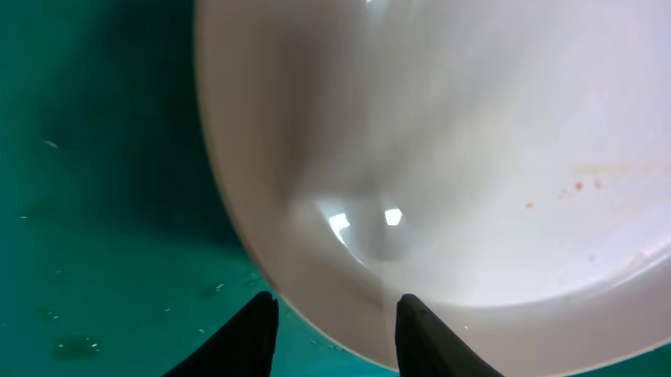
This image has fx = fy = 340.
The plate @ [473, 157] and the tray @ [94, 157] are 10.1 centimeters apart.
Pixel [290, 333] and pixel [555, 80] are 11.5 centimeters apart.
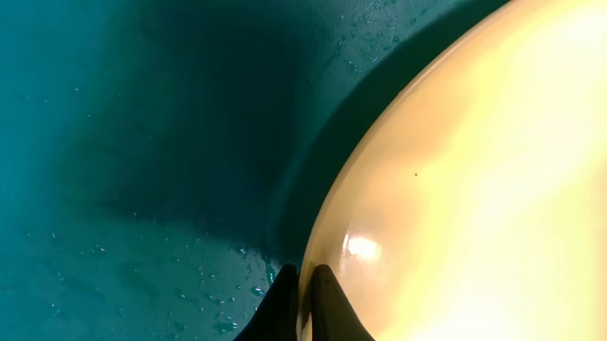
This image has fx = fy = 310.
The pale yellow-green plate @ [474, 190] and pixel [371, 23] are 5.9 centimeters apart.
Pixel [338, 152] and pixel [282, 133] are 1.7 centimeters apart.
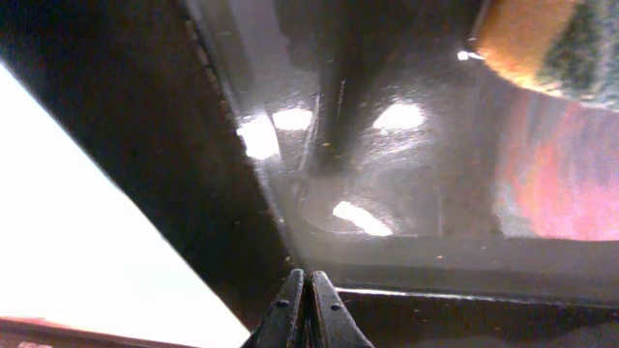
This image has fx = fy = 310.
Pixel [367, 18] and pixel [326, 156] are 4.1 centimeters apart.
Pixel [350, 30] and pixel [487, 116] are 4.1 centimeters apart.
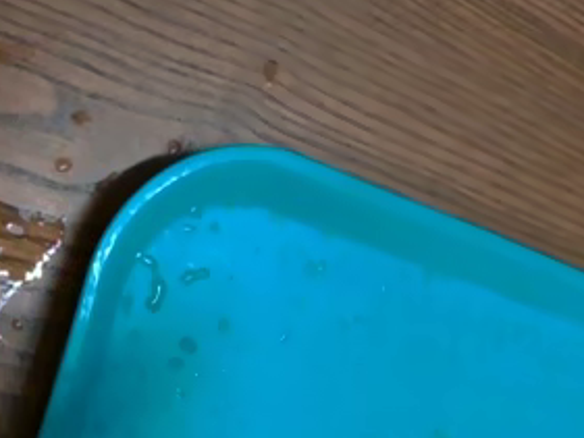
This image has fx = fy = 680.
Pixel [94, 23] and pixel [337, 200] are 8.5 centimeters apart.
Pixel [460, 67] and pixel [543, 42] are 4.4 centimeters apart.
